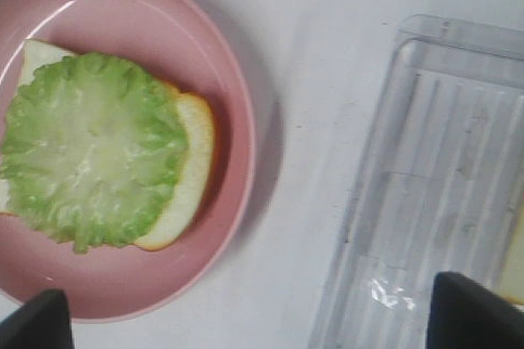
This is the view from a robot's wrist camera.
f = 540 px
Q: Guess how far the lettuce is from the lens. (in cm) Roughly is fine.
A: 32 centimeters
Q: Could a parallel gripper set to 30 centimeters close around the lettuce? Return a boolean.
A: true
